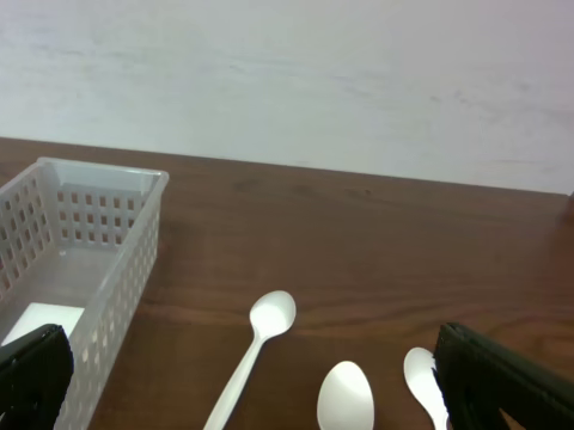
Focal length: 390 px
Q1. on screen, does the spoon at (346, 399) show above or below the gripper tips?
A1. below

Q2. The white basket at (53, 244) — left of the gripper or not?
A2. yes

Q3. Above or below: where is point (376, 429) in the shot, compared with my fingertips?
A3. below

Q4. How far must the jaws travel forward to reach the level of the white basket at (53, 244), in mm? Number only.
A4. 261

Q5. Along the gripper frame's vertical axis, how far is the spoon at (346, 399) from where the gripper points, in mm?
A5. 158 down

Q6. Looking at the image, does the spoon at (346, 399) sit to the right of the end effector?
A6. yes

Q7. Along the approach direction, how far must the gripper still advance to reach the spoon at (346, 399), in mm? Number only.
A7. 119

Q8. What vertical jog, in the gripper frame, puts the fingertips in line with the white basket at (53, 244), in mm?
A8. 115 down

